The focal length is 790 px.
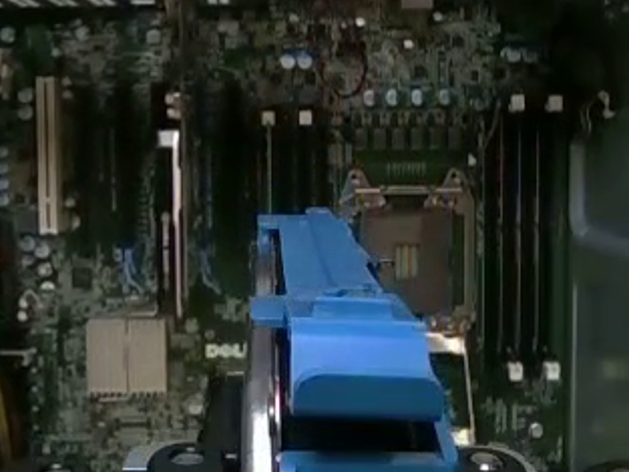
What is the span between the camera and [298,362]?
99 mm

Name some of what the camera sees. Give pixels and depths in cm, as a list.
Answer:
- motherboard [214,219]: 43.8 cm

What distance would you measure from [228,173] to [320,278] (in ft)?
1.01

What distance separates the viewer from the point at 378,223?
1.462ft

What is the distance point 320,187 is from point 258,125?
4.9cm

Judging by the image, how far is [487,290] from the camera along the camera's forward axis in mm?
457

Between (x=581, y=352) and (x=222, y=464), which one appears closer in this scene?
(x=222, y=464)

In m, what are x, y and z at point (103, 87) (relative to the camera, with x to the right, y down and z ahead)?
(-0.118, -0.082, 0.425)

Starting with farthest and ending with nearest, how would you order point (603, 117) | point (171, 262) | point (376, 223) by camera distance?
point (376, 223) > point (603, 117) > point (171, 262)

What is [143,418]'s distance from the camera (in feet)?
1.49

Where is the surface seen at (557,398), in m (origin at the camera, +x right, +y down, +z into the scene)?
(0.138, 0.092, 0.471)

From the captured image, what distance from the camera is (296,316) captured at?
0.11 m

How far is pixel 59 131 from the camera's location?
41.8 cm

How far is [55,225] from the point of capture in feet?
1.38

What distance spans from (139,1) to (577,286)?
286mm

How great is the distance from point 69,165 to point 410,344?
360mm

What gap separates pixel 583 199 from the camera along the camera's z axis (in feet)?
1.46

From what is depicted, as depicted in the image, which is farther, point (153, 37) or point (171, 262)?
point (153, 37)
